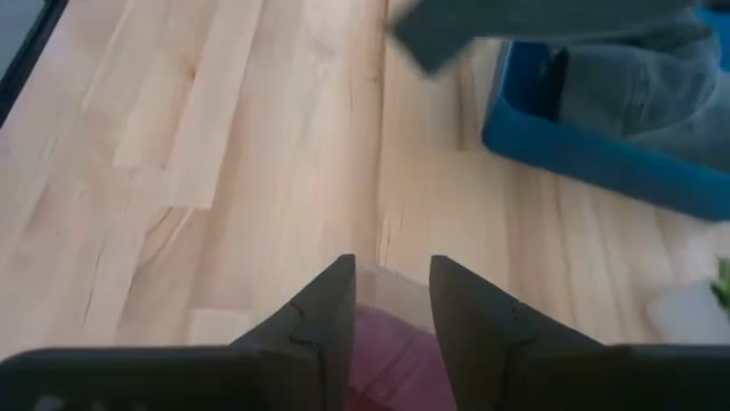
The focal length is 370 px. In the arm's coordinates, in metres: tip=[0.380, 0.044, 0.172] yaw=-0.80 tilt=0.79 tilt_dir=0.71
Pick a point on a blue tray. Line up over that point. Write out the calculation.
Blue tray: pixel (686, 187)
Where the gripper would land: (362, 335)
Gap right in the image ≈ 0.259 m
Gap up in the image ≈ 0.108 m
Image right, in the arm's axes = (cos(yaw), sin(yaw)) = (cos(-0.80), sin(-0.80)) = (0.697, -0.717)
Image up, in the arm's axes = (-sin(yaw), cos(yaw)) = (0.717, 0.697)
Move = gap right × image right + gap up × image up = 0.259 × (0.697, -0.717) + 0.108 × (0.717, 0.697) = (0.258, -0.110) m
Goal = tip + move = (0.380, 0.044) + (0.258, -0.110) = (0.638, -0.066) m
Distance to move = √(0.258² + (-0.110)²) = 0.280 m
Lined up before moving (within 0.02 m)? 0.280 ≥ 0.02, so no
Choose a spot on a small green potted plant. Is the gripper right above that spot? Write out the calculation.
Small green potted plant: pixel (690, 312)
Where the gripper would land: (362, 335)
Gap right in the image ≈ 0.229 m
Gap up in the image ≈ 0.012 m
Image right, in the arm's axes = (cos(yaw), sin(yaw)) = (cos(-0.80), sin(-0.80)) = (0.697, -0.717)
Image up, in the arm's axes = (-sin(yaw), cos(yaw)) = (0.717, 0.697)
Move = gap right × image right + gap up × image up = 0.229 × (0.697, -0.717) + 0.012 × (0.717, 0.697) = (0.168, -0.156) m
Goal = tip + move = (0.380, 0.044) + (0.168, -0.156) = (0.548, -0.112) m
Distance to move = √(0.168² + (-0.156)²) = 0.229 m
Lined up (within 0.02 m)? 0.229 ≥ 0.02, so no
